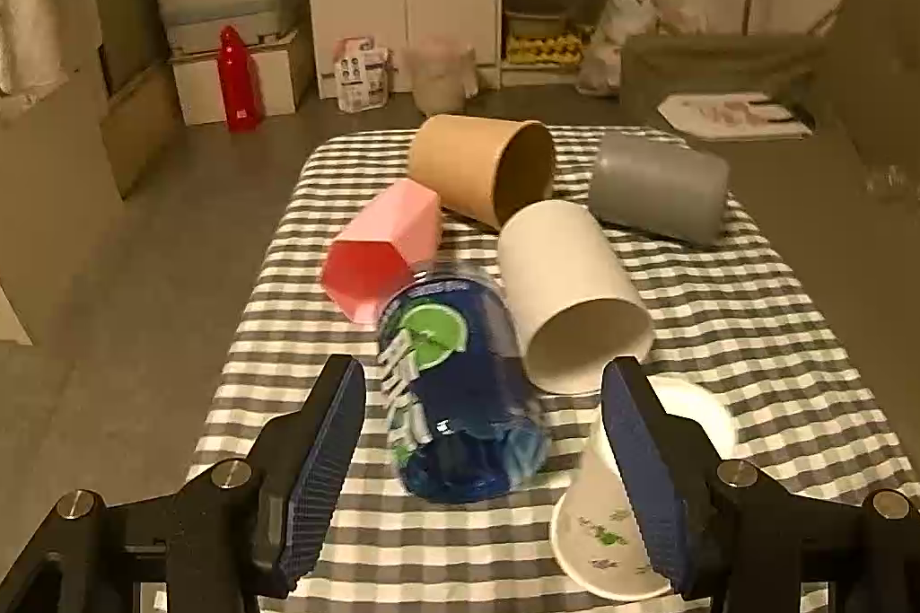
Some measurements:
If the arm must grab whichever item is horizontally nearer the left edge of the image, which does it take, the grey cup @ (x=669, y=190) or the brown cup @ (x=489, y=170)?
the brown cup
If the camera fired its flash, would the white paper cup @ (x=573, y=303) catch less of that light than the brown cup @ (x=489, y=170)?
no
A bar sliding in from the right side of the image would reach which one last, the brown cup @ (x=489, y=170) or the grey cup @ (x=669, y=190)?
the brown cup
